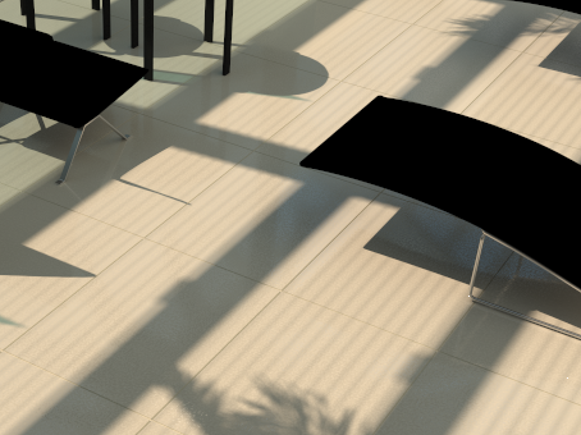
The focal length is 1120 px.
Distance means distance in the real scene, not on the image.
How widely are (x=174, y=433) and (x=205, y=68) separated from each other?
139 inches

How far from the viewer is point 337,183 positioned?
6.42 metres

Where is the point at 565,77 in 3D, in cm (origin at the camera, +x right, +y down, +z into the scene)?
(180, -90, 780)

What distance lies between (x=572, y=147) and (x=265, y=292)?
244 cm

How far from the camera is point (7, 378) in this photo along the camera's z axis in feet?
15.7

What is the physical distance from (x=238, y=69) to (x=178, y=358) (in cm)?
306

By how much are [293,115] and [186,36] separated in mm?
1338

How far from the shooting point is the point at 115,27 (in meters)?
8.05

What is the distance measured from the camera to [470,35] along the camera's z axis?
8.30 metres

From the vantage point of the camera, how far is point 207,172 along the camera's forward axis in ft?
21.1

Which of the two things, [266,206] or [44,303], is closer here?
[44,303]

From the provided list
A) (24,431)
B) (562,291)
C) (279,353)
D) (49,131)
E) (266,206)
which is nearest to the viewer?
(24,431)

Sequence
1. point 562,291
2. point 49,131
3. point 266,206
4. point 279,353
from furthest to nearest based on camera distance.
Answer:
point 49,131 > point 266,206 > point 562,291 > point 279,353

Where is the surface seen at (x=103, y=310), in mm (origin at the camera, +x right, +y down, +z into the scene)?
(-892, 439, 5259)

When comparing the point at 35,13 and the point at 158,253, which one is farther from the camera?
the point at 35,13

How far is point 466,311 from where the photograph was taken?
5.48 m

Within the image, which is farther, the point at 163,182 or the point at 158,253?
the point at 163,182

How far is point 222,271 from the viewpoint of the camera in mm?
5604

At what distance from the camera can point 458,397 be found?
4934mm

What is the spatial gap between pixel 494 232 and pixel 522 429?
0.98 m

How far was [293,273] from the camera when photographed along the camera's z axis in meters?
5.64

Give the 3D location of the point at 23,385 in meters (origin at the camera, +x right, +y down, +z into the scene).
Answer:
(-1.16, 0.73, 4.75)

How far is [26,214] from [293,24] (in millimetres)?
3065
